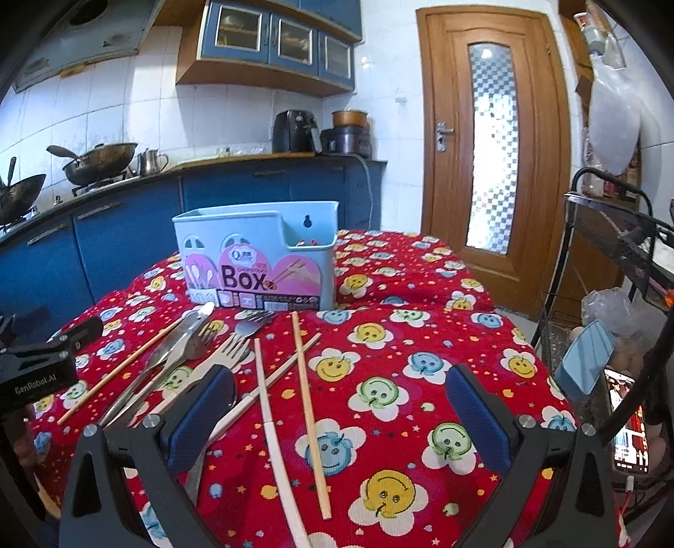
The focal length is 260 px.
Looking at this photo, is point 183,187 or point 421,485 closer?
point 421,485

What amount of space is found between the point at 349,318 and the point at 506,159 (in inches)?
55.09

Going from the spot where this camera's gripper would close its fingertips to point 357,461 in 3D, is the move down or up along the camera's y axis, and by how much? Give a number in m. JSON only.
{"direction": "down", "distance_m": 0.056}

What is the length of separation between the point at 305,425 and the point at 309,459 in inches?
0.98

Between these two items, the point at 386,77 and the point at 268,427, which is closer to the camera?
the point at 268,427

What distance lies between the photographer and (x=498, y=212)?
118.7 cm

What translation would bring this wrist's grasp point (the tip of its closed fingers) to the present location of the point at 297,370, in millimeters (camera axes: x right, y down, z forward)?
(-32, 23, 61)

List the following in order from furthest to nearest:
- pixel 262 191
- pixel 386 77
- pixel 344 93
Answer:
1. pixel 344 93
2. pixel 386 77
3. pixel 262 191

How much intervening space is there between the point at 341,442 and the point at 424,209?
5.059 ft

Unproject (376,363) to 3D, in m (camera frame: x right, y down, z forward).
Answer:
(0.030, 0.055, 0.195)

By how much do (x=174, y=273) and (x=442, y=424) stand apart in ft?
1.408

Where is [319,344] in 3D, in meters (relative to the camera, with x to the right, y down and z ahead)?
(-0.016, 0.044, 0.220)

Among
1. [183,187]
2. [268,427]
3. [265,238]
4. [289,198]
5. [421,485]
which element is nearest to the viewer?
[421,485]

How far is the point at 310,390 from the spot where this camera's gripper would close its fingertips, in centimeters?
5.7

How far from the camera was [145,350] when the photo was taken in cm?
20.5

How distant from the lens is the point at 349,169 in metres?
1.276

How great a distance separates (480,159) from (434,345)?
1392mm

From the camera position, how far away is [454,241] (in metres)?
1.419

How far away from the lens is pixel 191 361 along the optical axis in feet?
0.642

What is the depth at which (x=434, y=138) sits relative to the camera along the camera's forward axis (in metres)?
1.231

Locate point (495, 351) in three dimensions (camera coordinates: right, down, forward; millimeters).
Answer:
(141, 52, 197)

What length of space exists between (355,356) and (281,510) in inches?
5.19

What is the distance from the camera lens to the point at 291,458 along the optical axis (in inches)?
4.86

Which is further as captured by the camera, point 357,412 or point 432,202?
point 432,202

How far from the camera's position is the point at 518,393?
5.84 inches

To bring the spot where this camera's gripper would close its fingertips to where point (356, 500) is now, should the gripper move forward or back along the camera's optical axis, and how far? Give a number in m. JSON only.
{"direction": "back", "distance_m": 0.031}

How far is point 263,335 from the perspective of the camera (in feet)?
0.762
